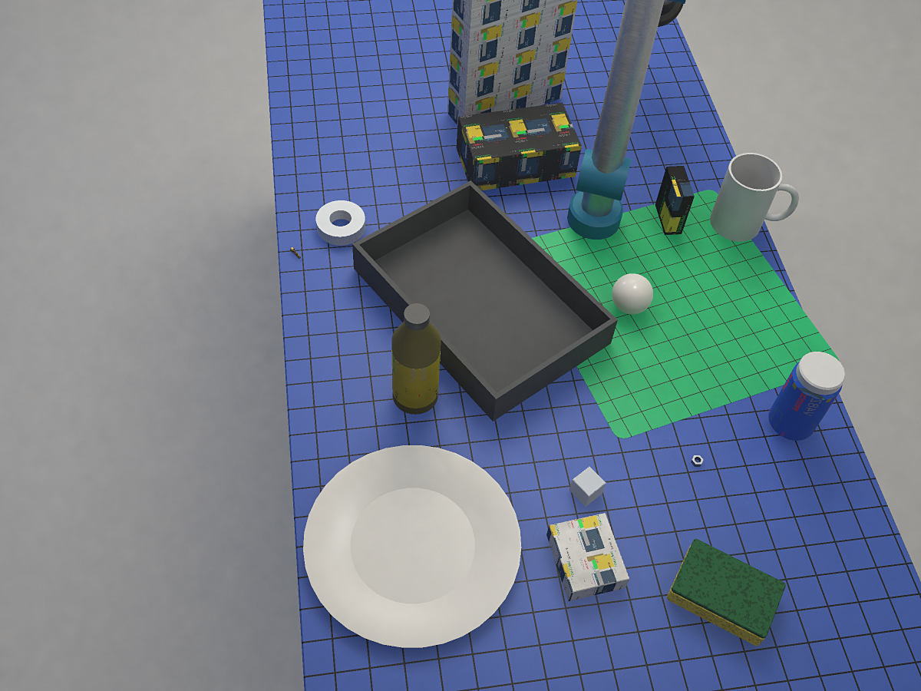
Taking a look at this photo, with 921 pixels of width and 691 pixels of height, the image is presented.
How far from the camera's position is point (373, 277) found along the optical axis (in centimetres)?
138.2

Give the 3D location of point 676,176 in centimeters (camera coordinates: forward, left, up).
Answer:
(144.9, -31.3, 24.4)

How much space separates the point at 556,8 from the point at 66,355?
1.378 metres

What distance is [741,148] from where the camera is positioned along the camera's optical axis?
273.9 cm

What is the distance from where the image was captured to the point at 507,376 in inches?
52.33

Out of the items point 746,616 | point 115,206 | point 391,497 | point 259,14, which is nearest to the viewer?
point 746,616

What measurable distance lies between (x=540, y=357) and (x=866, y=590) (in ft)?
1.612

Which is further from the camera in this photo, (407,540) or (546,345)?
(546,345)

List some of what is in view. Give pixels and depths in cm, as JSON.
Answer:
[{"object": "jar", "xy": [807, 395], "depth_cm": 121.3}, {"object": "sponge", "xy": [727, 592], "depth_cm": 113.8}]

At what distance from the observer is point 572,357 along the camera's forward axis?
1.315 meters

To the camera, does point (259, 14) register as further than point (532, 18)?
Yes

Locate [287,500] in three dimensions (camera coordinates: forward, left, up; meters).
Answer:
(2.064, 0.358, -0.320)

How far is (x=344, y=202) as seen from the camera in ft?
4.842

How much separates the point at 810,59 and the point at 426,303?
2.079 m

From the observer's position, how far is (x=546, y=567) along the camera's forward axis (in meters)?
1.180

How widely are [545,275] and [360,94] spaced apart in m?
0.483

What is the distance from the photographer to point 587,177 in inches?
55.06

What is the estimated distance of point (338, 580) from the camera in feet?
3.764
